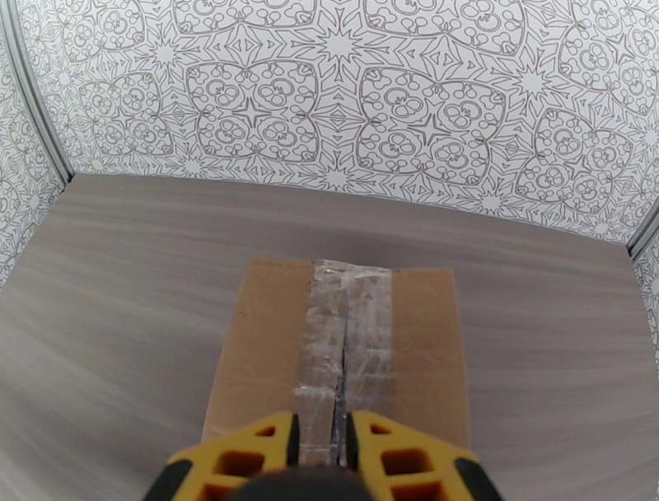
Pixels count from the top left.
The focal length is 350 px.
depth from camera for point <313, 443>
(in millimeters) No need to be exact.
154 millimetres
Estimate depth: point <232, 445>. (in millimeters) No need to be exact.
68 millimetres
Compare the depth of point <338, 121> and point <348, 344>; which is closer to the camera?
point <348, 344>
Along the viewing direction, how far away is point <327, 250> (millimeters)? No need to be exact.
433 millimetres
depth from camera for point <439, 371>
(in millimeters) No need to be exact.
176 millimetres
Please give distance of point <95, 40> from point <348, 344>. (in millimeters) No need to be exact.
555 millimetres
How long would a straight line from point <313, 443> to point <439, 371> be (millimeters)? No need to be exact.
78 millimetres
What's the distance to point <95, 40> from the camera position (millimeters)? No need to be exact.
355 millimetres
